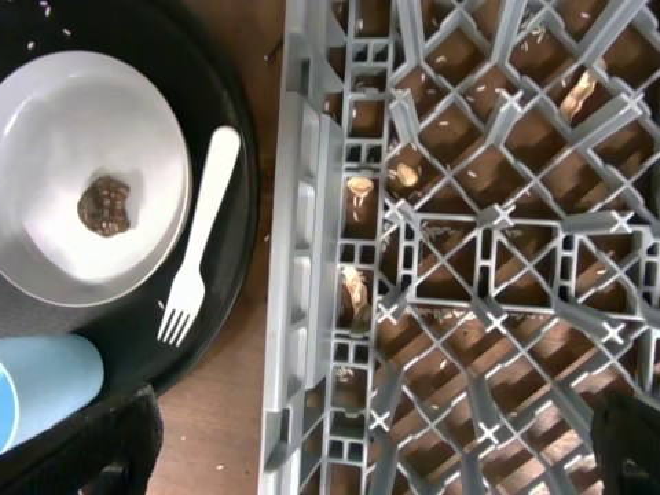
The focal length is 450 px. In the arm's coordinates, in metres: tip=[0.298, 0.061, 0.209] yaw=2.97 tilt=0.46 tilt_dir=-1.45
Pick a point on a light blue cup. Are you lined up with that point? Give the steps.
Light blue cup: at (14, 382)
Where the gripper would land: (416, 304)
Offset right in the picture ≈ -0.236 m
Offset up in the picture ≈ -0.045 m
Picture right, in the arm's axes = (cos(yaw), sin(yaw)) = (cos(2.97), sin(2.97)) = (-0.985, 0.171)
Picture up, in the arm's axes = (-sin(yaw), cos(yaw)) = (-0.171, -0.985)
Move = offset right × picture right + offset up × picture up = -0.236 × (-0.985, 0.171) + (-0.045) × (-0.171, -0.985) = (0.240, 0.004) m
Goal = tip + move = (0.298, 0.061) + (0.240, 0.004) = (0.538, 0.065) m
Length of the move = √(0.240² + 0.004²) = 0.240 m
Lined up (within 0.02 m)? 0.240 ≥ 0.02, so no
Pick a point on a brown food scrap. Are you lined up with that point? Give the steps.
Brown food scrap: at (103, 200)
Where the gripper would land: (416, 304)
Offset right in the picture ≈ -0.232 m
Offset up in the picture ≈ 0.072 m
Picture right, in the arm's axes = (cos(yaw), sin(yaw)) = (cos(2.97), sin(2.97)) = (-0.985, 0.171)
Picture up, in the arm's axes = (-sin(yaw), cos(yaw)) = (-0.171, -0.985)
Move = offset right × picture right + offset up × picture up = -0.232 × (-0.985, 0.171) + 0.072 × (-0.171, -0.985) = (0.216, -0.111) m
Goal = tip + move = (0.298, 0.061) + (0.216, -0.111) = (0.514, -0.050) m
Length of the move = √(0.216² + (-0.111)²) = 0.243 m
Lined up (within 0.02 m)? 0.243 ≥ 0.02, so no
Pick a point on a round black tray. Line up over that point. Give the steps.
Round black tray: at (143, 32)
Where the gripper would land: (416, 304)
Offset right in the picture ≈ -0.206 m
Offset up in the picture ≈ 0.201 m
Picture right, in the arm's axes = (cos(yaw), sin(yaw)) = (cos(2.97), sin(2.97)) = (-0.985, 0.171)
Picture up, in the arm's axes = (-sin(yaw), cos(yaw)) = (-0.171, -0.985)
Move = offset right × picture right + offset up × picture up = -0.206 × (-0.985, 0.171) + 0.201 × (-0.171, -0.985) = (0.169, -0.233) m
Goal = tip + move = (0.298, 0.061) + (0.169, -0.233) = (0.467, -0.172) m
Length of the move = √(0.169² + (-0.233)²) = 0.288 m
Lined up to begin with (within 0.02 m)? 0.288 ≥ 0.02, so no
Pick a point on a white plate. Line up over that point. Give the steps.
White plate: at (76, 124)
Where the gripper would land: (416, 304)
Offset right in the picture ≈ -0.261 m
Offset up in the picture ≈ 0.132 m
Picture right, in the arm's axes = (cos(yaw), sin(yaw)) = (cos(2.97), sin(2.97)) = (-0.985, 0.171)
Picture up, in the arm's axes = (-sin(yaw), cos(yaw)) = (-0.171, -0.985)
Move = offset right × picture right + offset up × picture up = -0.261 × (-0.985, 0.171) + 0.132 × (-0.171, -0.985) = (0.235, -0.175) m
Goal = tip + move = (0.298, 0.061) + (0.235, -0.175) = (0.533, -0.114) m
Length of the move = √(0.235² + (-0.175)²) = 0.293 m
Lined up to begin with (within 0.02 m)? 0.293 ≥ 0.02, so no
